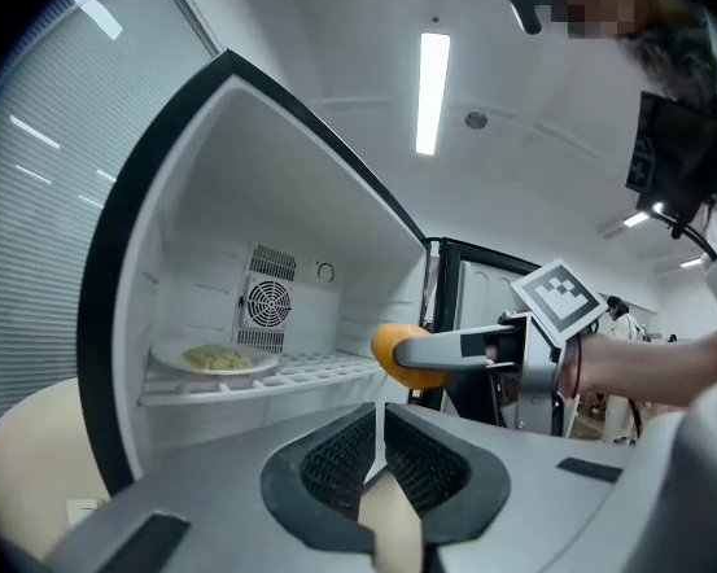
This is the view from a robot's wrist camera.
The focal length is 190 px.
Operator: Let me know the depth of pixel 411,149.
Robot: 2.392 m
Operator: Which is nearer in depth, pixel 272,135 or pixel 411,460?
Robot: pixel 411,460
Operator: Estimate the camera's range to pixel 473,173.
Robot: 2.478 m
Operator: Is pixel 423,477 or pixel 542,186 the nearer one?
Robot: pixel 423,477
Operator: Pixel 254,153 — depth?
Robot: 0.166 m
